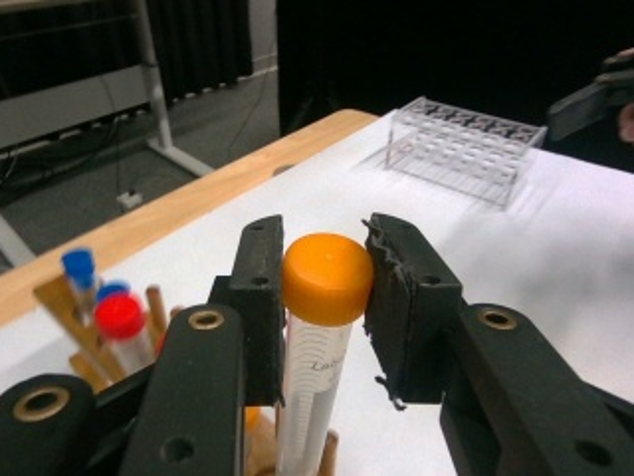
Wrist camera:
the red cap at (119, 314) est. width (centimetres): 1.9
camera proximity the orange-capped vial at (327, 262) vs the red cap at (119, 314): orange-capped vial
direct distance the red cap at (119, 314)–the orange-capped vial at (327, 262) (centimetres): 12.8
